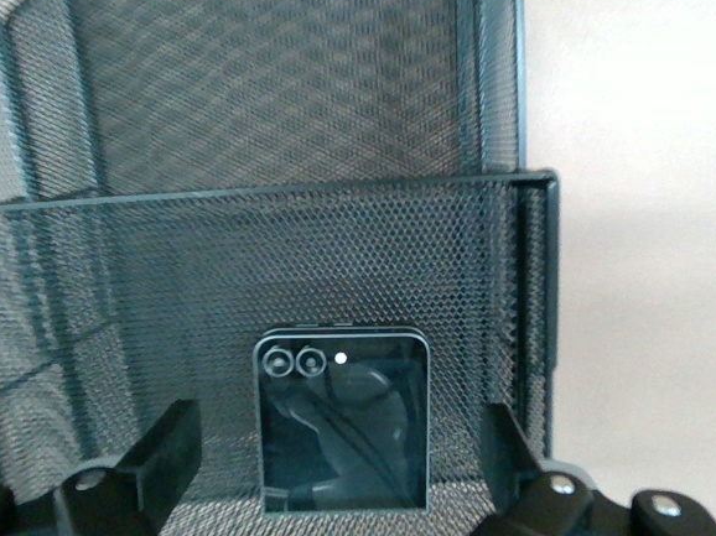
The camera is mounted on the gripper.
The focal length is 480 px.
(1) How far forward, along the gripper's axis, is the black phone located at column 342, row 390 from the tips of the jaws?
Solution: approx. 3.0 centimeters
